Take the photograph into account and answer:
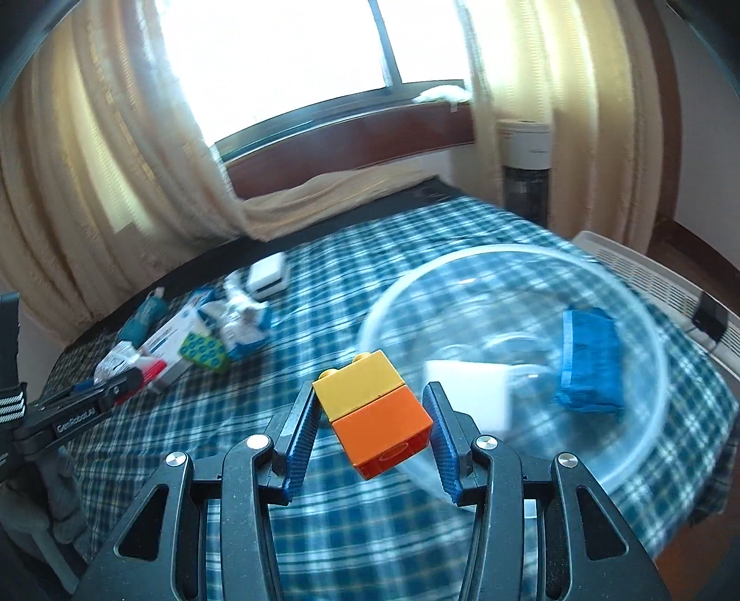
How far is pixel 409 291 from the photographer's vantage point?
0.24 m

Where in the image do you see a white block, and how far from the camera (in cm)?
(466, 392), 15.4 cm

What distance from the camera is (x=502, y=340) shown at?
0.21 meters

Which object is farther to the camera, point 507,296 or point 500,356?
point 507,296

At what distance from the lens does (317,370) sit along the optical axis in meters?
0.23

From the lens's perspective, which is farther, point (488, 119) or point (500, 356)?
point (488, 119)

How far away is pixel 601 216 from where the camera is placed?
2.201 ft

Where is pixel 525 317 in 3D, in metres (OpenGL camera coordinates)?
(0.133, -0.004, -0.220)

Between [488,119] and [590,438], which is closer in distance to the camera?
[590,438]

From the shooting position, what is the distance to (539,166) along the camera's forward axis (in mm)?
451

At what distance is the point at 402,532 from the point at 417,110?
0.67 meters

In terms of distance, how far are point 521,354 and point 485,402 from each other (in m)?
0.07

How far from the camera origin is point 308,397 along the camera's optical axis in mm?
102

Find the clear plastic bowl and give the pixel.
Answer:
[615, 286]

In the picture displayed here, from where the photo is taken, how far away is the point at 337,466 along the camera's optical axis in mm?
167

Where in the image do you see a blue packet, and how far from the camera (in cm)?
(588,361), 14.7 cm

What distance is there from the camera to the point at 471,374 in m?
0.16

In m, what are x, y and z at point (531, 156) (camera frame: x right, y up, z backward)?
(0.320, 0.314, -0.439)

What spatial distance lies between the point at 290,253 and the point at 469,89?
0.49m

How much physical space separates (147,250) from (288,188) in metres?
0.35
